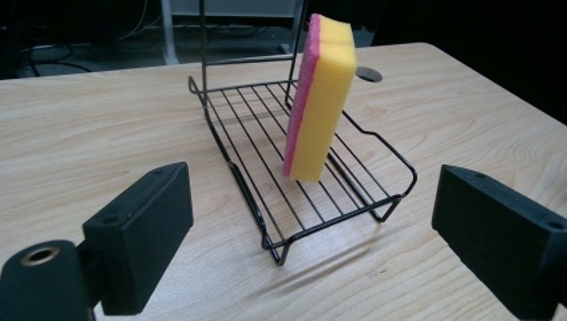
From the lens, the sponge is about 6.7in away.
Lengthwise, the sponge comes in at around 4.8in.
A straight line from the sponge at x=328, y=68 to the rack at x=296, y=209 would be 5.4in long.
